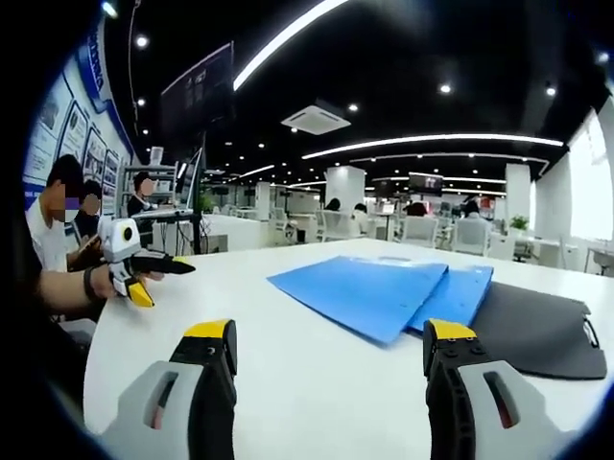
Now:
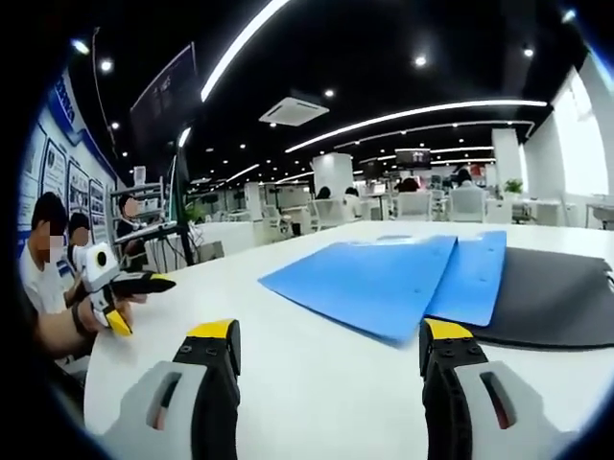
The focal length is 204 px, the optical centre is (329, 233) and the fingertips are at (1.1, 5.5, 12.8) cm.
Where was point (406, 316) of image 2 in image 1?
[392, 325]
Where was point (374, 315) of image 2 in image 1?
[367, 321]
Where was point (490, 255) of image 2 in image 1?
[475, 286]
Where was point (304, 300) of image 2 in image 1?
[307, 301]
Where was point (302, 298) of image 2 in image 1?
[306, 299]
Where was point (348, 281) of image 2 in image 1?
[348, 291]
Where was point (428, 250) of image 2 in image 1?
[420, 274]
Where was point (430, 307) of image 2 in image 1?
[413, 321]
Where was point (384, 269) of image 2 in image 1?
[378, 286]
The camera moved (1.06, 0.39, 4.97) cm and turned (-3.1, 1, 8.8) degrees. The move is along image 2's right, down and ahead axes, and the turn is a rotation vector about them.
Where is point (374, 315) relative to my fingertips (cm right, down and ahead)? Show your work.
In image 1: (367, 321)
Lens distortion: too large to triangulate
Estimated depth ≈ 22.0 cm
Right of the camera ≈ 5.3 cm
Down from the camera ≈ 9.6 cm
From the fingertips = (right, down, depth) - fingertips = (5.3, 9.6, 22.0) - (1.1, 5.5, 12.8) = (4.2, 4.1, 9.2) cm
Between the fingers? no
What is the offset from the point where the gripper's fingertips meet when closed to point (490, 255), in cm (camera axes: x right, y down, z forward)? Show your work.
In image 1: (475, 286)
Lens distortion: too large to triangulate
Estimated depth ≈ 24.3 cm
Right of the camera ≈ 25.2 cm
Down from the camera ≈ 3.5 cm
From the fingertips = (right, down, depth) - fingertips = (25.2, 3.5, 24.3) - (1.1, 5.5, 12.8) = (24.1, -2.0, 11.5) cm
Between the fingers? no
